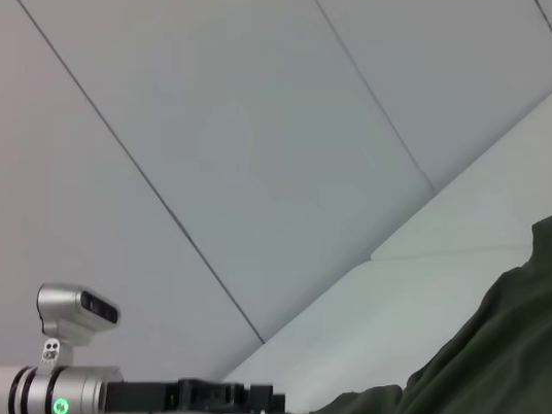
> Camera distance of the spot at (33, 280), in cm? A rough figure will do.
~84 centimeters.
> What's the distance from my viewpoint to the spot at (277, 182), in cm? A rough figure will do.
~97 centimeters.
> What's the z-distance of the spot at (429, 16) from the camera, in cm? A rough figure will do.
~109 centimeters.
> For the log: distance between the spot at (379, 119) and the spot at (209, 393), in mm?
~639 millimeters.
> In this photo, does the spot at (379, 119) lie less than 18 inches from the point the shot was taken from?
No.
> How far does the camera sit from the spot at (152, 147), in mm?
~911 millimeters.
